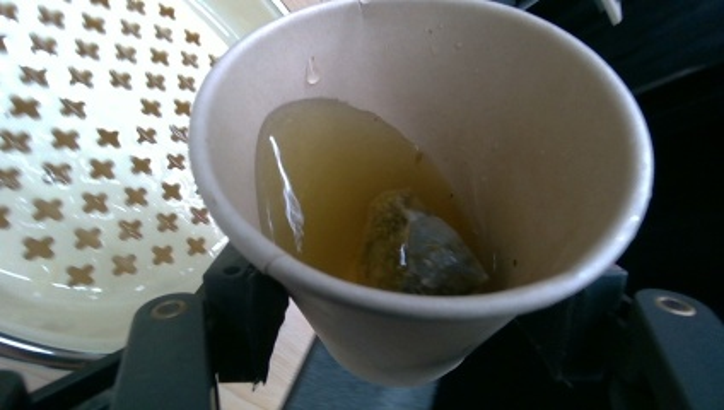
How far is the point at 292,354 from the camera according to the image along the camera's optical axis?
249 millimetres

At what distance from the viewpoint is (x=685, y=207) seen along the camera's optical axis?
818 millimetres

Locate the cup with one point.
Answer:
[528, 128]

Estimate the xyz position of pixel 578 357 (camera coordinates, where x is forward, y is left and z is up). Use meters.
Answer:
(0.072, -0.042, -0.030)

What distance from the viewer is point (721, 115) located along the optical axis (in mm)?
849

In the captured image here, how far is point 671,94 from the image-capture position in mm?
959

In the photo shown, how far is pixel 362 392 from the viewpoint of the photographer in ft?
0.913

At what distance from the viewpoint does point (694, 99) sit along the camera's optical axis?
91.0 cm

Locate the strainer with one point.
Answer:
[103,154]

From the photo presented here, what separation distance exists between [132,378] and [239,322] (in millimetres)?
21

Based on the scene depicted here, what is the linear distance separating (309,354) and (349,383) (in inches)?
1.60

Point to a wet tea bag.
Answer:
(419, 248)

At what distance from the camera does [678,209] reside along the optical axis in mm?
827

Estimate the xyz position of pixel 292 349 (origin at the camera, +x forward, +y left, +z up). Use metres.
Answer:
(0.250, 0.046, -0.098)

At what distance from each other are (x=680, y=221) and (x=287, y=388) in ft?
3.120

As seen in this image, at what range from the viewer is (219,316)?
0.070 metres
